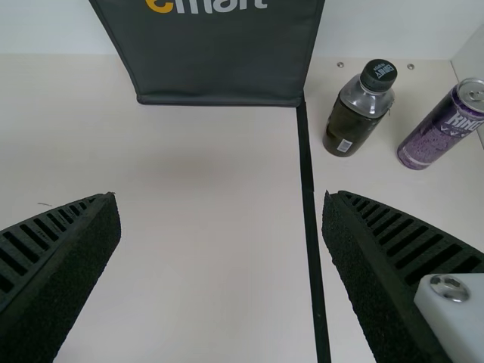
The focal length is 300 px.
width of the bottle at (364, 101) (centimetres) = 6.7
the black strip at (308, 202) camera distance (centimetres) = 46.5
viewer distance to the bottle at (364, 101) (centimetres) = 38.5
